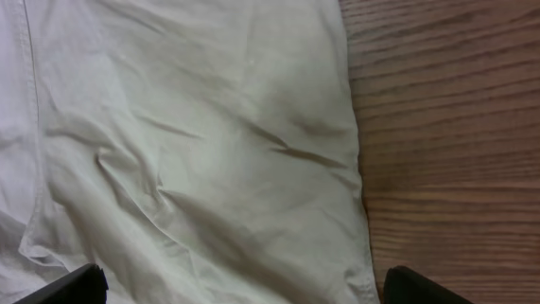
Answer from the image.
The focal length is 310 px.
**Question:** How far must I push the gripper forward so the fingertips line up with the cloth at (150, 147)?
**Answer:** approx. 7.4 inches

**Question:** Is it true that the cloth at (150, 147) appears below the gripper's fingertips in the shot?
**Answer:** no

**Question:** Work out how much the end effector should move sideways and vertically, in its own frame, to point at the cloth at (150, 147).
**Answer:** 3.4 inches to the left / 1.0 inches down

